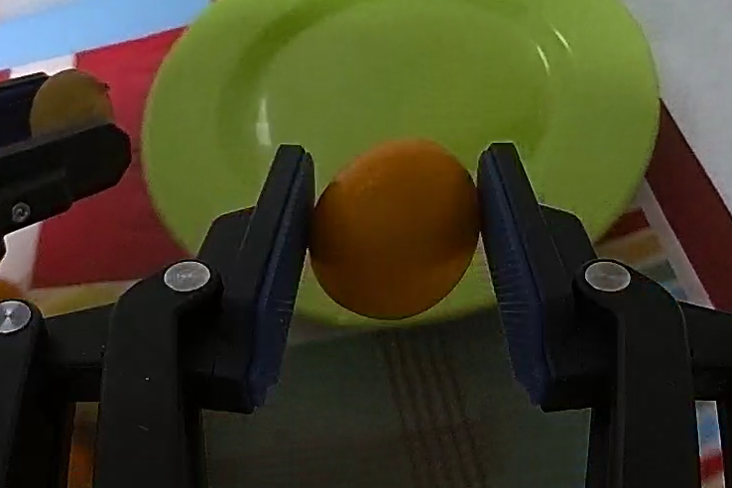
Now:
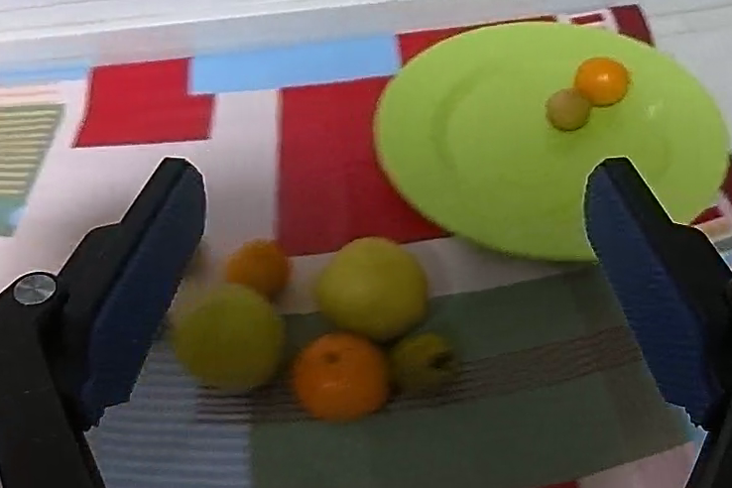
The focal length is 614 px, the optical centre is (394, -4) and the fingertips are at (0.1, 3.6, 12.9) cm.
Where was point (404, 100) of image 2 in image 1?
[194, 60]
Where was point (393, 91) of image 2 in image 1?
[178, 50]
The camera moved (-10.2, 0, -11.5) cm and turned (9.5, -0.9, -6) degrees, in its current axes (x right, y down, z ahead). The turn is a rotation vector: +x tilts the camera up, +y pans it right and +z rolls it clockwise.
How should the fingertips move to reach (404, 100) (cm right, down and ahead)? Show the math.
In image 1: (194, 60)
Lens distortion: small
Corrected for the turn = (194, 60) rotated by (-9.5, 0.9, 6) degrees = (188, 143)
Parallax in x = 188 − 404 = -216 px
Pixels from centre = 188 − 394 = -206 px
Depth = (focal length × move right − pixels from centre × move ahead) ÷ parallax = (614 × (-10.2) − (-206) × (-11.5)) ÷ (-216) = (-6262.8 − 2369) ÷ (-216) = -8631.8 ÷ (-216) = 40.0 cm
Right of the camera = (x − centre x) × depth ÷ focal length = (404 − 394) × 40.0 ÷ 614 = 0.7 cm
Down from the camera = (y − centre y) × depth ÷ focal length = (100 − (-4)) × 40.0 ÷ 614 = 6.8 cm
From the fingertips = (right, down, depth) − fingertips = (0.7, 6.8, 40.0) − (0.1, 3.6, 12.9) = (0.6, 3.2, 27.1) cm
Between the fingers? no
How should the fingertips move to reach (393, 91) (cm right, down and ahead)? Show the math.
In image 1: (178, 50)
Lens distortion: small
Corrected for the turn = (178, 50) rotated by (-9.5, 0.9, 6) degrees = (173, 131)
Parallax in x = 173 − 393 = -220 px
Pixels from centre = 173 − 394 = -221 px
Depth = (focal length × move right − pixels from centre × move ahead) ÷ parallax = (614 × (-10.2) − (-221) × (-11.5)) ÷ (-220) = (-6262.8 − 2541.5) ÷ (-220) = -8804.3 ÷ (-220) = 40.0 cm
Right of the camera = (x − centre x) × depth ÷ focal length = (393 − 394) × 40.0 ÷ 614 = -0.1 cm
Down from the camera = (y − centre y) × depth ÷ focal length = (91 − (-4)) × 40.0 ÷ 614 = 6.2 cm
From the fingertips = (right, down, depth) − fingertips = (-0.1, 6.2, 40.0) − (0.1, 3.6, 12.9) = (-0.2, 2.6, 27.1) cm
Between the fingers? no
